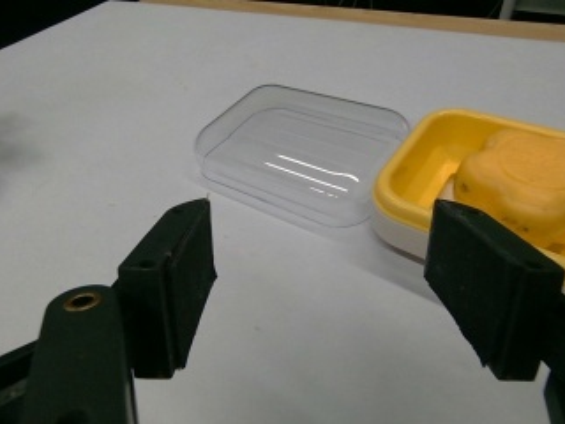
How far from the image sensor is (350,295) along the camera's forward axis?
18.7 cm

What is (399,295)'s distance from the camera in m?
0.183

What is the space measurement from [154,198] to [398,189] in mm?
157

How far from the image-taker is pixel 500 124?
0.678 feet

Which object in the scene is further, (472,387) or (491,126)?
(491,126)

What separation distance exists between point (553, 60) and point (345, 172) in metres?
0.215

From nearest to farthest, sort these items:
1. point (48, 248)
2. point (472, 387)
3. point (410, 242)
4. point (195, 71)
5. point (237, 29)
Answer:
point (472, 387) → point (410, 242) → point (48, 248) → point (195, 71) → point (237, 29)

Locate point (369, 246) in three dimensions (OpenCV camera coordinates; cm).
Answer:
(4.7, 1.9, 20.6)

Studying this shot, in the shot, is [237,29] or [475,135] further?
[237,29]

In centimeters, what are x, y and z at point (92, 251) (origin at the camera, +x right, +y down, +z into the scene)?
(-11.4, 2.4, 23.0)

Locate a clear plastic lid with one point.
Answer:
(302, 163)

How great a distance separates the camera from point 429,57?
34.2 centimetres

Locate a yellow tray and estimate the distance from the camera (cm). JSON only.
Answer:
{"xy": [415, 168], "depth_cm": 21.2}

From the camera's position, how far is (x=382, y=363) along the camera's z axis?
0.162 metres

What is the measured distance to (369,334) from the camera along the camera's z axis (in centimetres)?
17.2

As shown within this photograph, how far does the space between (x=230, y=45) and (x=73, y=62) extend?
18.3 centimetres

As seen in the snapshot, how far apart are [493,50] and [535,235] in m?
0.249

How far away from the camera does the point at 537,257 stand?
71mm

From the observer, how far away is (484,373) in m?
0.154
